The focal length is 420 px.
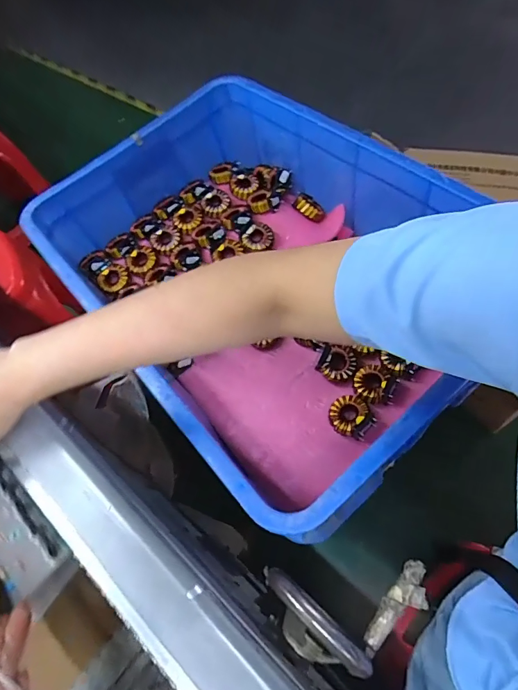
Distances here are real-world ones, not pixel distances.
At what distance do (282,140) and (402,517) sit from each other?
84.1 centimetres

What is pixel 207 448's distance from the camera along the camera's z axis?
386 mm

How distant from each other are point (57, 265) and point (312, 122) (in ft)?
1.321

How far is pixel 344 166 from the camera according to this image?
609 mm

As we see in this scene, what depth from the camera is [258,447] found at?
54.4 centimetres

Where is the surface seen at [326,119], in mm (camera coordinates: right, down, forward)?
(93, -312, 578)

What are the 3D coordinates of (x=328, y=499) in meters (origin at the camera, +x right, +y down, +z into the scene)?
(0.057, 0.128, 0.347)

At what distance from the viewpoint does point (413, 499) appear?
97.8 centimetres

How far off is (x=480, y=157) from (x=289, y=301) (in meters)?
1.110

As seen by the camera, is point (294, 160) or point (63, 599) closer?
point (63, 599)

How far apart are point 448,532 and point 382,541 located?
0.151 meters

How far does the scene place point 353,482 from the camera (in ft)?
1.146

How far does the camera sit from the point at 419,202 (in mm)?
544

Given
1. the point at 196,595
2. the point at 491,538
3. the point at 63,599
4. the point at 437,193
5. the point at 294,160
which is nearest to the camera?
the point at 196,595

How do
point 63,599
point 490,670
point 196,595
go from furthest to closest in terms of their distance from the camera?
point 63,599 → point 490,670 → point 196,595

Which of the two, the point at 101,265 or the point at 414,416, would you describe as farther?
the point at 101,265

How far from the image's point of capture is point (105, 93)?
233.5 centimetres

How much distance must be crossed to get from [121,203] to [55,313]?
14.48 inches

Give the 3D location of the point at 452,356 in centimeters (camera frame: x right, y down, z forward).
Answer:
(11.1, 0.7, 23.9)

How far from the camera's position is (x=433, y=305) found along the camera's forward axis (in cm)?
22.5

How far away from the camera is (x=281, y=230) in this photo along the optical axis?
690 mm

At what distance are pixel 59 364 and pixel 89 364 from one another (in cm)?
2.1

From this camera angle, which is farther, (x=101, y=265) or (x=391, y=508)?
(x=391, y=508)
